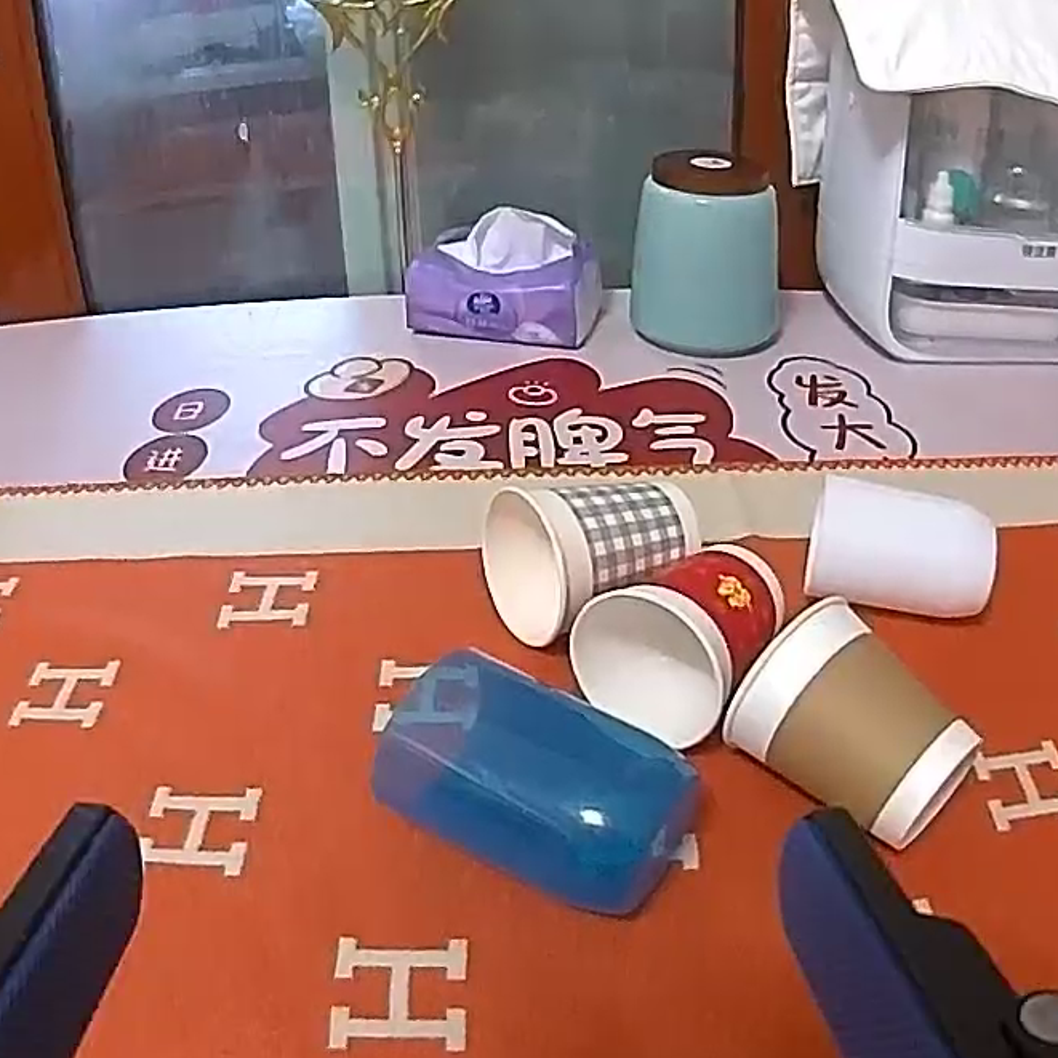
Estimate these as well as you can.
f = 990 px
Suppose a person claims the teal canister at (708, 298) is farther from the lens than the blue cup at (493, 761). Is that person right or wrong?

right

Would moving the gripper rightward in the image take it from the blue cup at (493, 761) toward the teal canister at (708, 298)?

yes

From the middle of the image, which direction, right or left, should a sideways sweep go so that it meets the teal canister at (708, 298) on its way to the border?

right

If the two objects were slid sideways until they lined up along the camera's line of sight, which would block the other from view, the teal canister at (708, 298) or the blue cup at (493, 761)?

the blue cup

